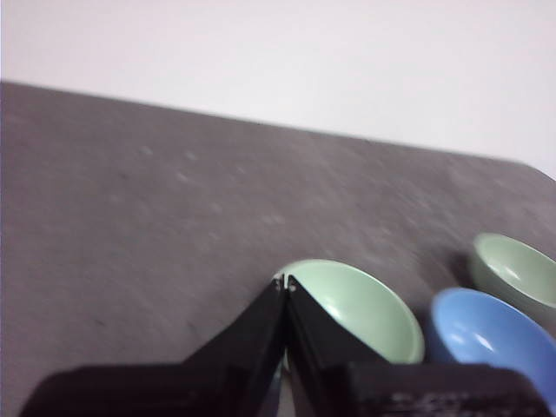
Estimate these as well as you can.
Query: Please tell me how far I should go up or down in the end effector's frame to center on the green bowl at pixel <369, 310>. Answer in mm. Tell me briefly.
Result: Move 165 mm down.
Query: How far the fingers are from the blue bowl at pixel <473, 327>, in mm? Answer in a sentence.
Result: Distance from the claw tips to the blue bowl at pixel <473, 327> is estimated at 387 mm.
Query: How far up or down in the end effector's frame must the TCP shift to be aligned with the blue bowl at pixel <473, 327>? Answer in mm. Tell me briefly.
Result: It's 206 mm down in the gripper's frame.
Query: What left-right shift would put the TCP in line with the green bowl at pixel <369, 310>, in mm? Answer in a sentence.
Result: In the left-right direction, the green bowl at pixel <369, 310> is displaced from the claw by 86 mm right.
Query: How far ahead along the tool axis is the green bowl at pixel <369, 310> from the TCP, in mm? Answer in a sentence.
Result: Along the gripper's pointing direction, the green bowl at pixel <369, 310> lies ahead of the fingertips by 224 mm.
